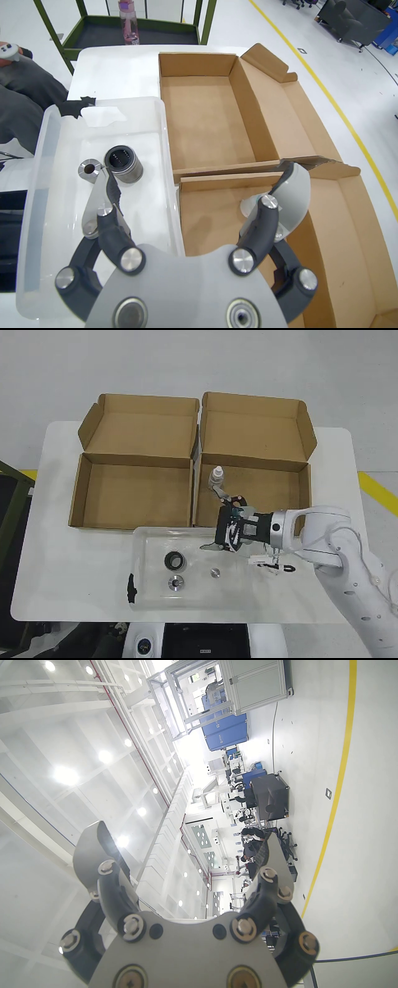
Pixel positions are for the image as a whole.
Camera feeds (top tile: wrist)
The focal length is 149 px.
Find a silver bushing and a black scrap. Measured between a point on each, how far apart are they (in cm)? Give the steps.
Silver bushing: at (90, 169), depth ≈ 26.3 cm
Black scrap: at (72, 107), depth ≈ 25.0 cm
Gap across the image ≈ 11.1 cm
Depth gap = 26.3 - 25.0 = 1.3 cm
Distance = sqrt(gap across the image^2 + depth gap^2) = sqrt(11.1^2 + 1.3^2) = 11.2 cm
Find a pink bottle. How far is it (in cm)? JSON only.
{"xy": [128, 21], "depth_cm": 65.2}
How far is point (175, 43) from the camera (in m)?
0.81
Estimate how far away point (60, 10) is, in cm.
161.2
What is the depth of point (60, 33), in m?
1.42
